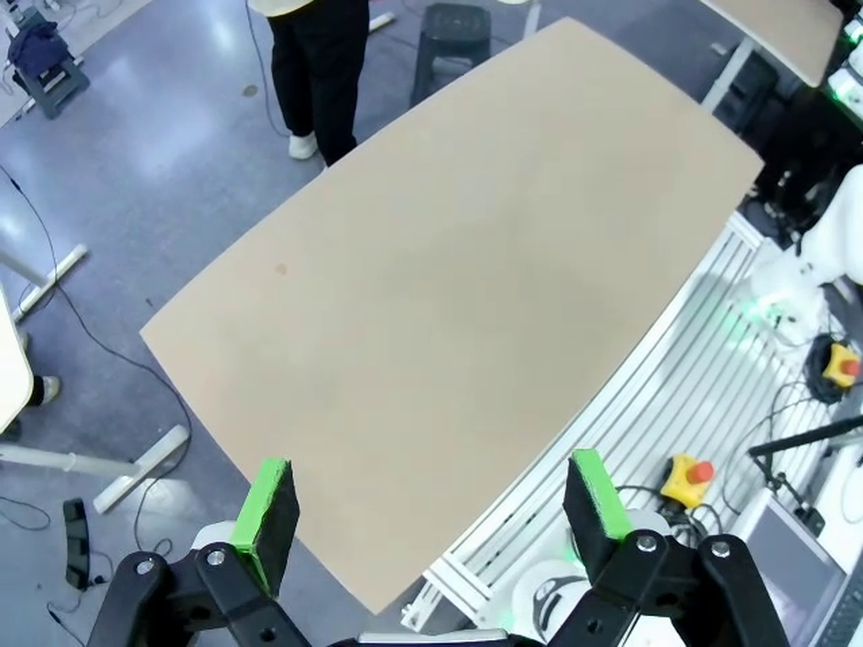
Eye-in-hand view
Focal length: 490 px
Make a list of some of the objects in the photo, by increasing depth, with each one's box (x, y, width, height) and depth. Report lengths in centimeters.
- white shoe: [40, 376, 22, 28], 154.8 cm
- black plastic stool: [411, 3, 80, 103], 162.6 cm
- white shoe: [289, 132, 29, 28], 184.4 cm
- gray step stool: [16, 55, 74, 65], 214.1 cm

